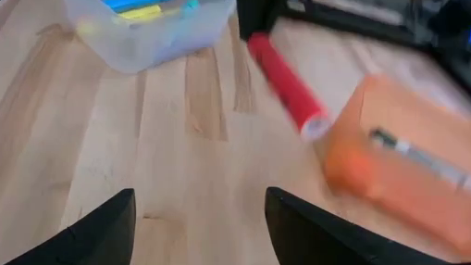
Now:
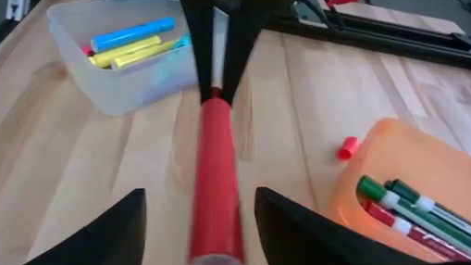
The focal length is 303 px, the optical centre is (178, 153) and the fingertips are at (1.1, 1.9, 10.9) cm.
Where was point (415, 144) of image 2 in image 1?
[399, 97]
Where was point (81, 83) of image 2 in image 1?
[92, 42]
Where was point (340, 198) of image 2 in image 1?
[341, 142]
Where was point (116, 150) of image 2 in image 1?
[135, 103]
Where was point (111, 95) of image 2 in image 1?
[127, 51]
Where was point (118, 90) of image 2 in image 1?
[134, 46]
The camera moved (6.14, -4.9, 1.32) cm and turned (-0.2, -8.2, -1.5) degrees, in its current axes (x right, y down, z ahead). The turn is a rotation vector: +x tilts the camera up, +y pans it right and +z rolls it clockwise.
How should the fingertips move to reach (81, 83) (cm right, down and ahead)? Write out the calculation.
Match in image 1: (92, 42)
Lens distortion: small
Corrected for the turn = (92, 42) rotated by (0.2, 8.2, 1.5) degrees = (140, 42)
Parallax in x = 140 - 81 = 59 px
Pixels from centre = 140 - 178 = -38 px
Depth = (focal length · move right - pixels from centre · move ahead) / parallax = (303 · 6.14 - (-38) · 1.32) / 59 = (1860.42 - (-50.16)) / 59 = 1910.58 / 59 = 32.4 cm
Right of the camera = (x - centre x) · depth / focal length = (81 - 178) · 32.4 / 303 = -10.4 cm
Down from the camera = (y - centre y) · depth / focal length = (83 - 153) · 32.4 / 303 = -7.5 cm
Offset = (right, down, depth) - fingertips = (-10.4, -7.5, 32.4) - (1.1, 1.9, 10.9) = (-11.5, -9.4, 21.5) cm
Between the fingers? no
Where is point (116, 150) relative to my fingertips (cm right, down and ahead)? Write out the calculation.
Match in image 1: (135, 103)
Lens distortion: small
Corrected for the turn = (135, 103) rotated by (0.2, 8.2, 1.5) degrees = (180, 102)
Parallax in x = 180 - 116 = 64 px
Pixels from centre = 180 - 178 = 2 px
Depth = (focal length · move right - pixels from centre · move ahead) / parallax = (303 · 6.14 - 2 · 1.32) / 64 = (1860.42 - 2.64) / 64 = 1857.78 / 64 = 29.0 cm
Right of the camera = (x - centre x) · depth / focal length = (116 - 178) · 29.0 / 303 = -5.9 cm
Down from the camera = (y - centre y) · depth / focal length = (150 - 153) · 29.0 / 303 = -0.3 cm
Offset = (right, down, depth) - fingertips = (-5.9, -0.3, 29.0) - (1.1, 1.9, 10.9) = (-7.0, -2.2, 18.1) cm
Between the fingers? no
